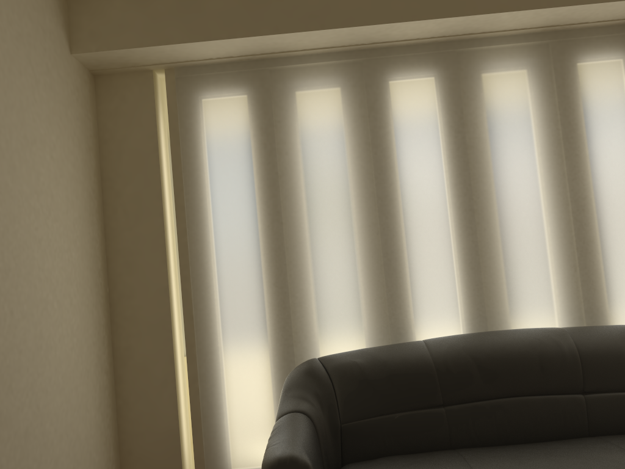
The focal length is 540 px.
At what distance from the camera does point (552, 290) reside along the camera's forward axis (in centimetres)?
306

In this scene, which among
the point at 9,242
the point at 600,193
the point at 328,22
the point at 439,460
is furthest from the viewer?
the point at 600,193

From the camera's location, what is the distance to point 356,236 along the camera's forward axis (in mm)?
3095

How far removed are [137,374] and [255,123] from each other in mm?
1589

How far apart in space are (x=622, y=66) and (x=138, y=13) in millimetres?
2750

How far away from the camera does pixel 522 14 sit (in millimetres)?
2925

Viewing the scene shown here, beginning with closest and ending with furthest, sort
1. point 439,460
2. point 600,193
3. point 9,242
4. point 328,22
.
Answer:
1. point 9,242
2. point 439,460
3. point 328,22
4. point 600,193

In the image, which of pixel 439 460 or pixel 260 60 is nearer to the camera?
pixel 439 460

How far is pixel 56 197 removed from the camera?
8.50ft

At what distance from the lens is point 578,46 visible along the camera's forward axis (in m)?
3.15

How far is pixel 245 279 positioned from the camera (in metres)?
3.09

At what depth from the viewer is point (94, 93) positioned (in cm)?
318

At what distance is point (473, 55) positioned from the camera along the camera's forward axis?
3.16 meters

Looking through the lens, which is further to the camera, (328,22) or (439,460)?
(328,22)

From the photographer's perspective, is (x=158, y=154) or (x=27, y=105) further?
(x=158, y=154)

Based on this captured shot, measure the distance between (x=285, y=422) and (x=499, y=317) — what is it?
1.38 metres

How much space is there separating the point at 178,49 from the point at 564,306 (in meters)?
2.58

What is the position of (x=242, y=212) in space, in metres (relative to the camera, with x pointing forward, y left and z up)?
(3.11, 0.40, 0.12)

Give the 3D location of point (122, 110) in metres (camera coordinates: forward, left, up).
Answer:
(3.18, 1.11, 0.73)

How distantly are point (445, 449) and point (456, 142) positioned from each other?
1.66 m

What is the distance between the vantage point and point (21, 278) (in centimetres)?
222

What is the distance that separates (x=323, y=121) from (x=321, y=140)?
11 cm

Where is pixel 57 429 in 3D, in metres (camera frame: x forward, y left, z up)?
(2.40, 1.13, -0.86)
